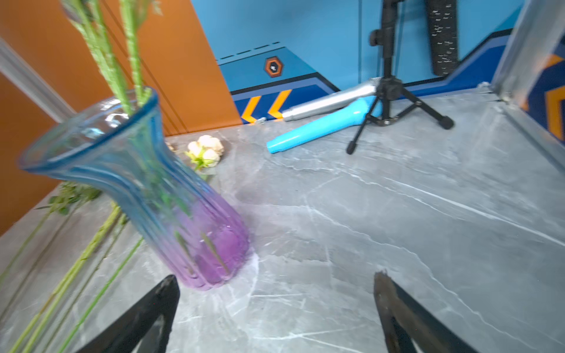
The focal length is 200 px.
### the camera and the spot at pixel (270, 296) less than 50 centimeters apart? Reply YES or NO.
YES.

